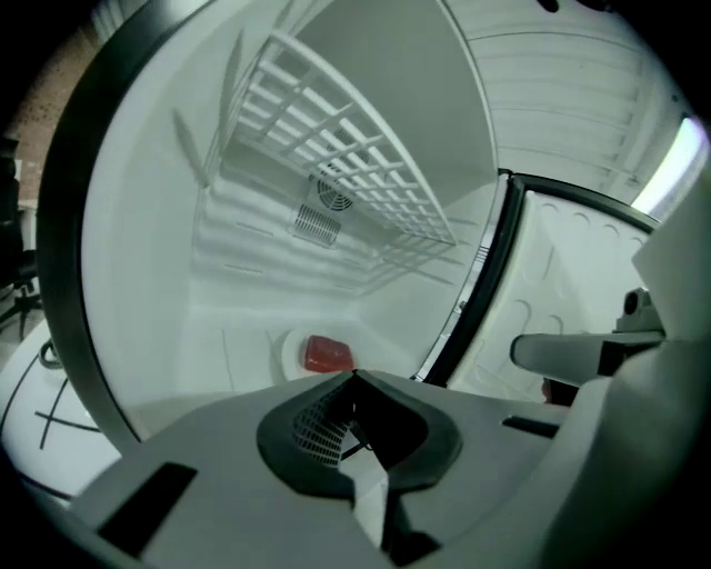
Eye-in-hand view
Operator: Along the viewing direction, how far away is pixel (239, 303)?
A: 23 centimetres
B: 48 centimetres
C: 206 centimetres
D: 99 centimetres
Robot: A: 23 centimetres
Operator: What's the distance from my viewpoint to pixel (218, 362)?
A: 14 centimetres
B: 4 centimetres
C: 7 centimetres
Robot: A: 14 centimetres
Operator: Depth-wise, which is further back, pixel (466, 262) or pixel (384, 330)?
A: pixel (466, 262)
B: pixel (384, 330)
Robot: B: pixel (384, 330)
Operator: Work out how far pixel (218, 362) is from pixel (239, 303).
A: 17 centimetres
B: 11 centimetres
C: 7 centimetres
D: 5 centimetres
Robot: B: 11 centimetres
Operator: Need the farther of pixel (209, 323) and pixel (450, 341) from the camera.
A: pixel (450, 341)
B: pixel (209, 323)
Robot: A: pixel (450, 341)
